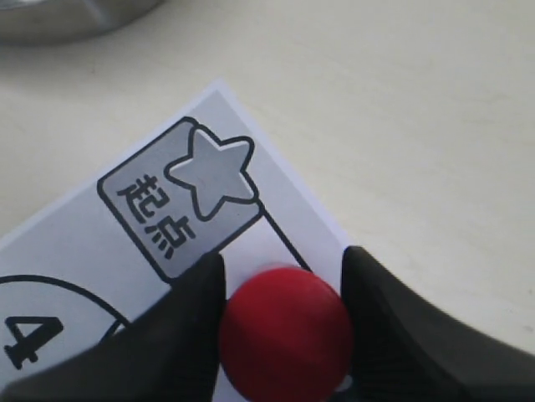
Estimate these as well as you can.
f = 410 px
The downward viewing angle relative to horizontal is 82 deg.
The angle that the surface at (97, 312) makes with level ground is 1 deg.
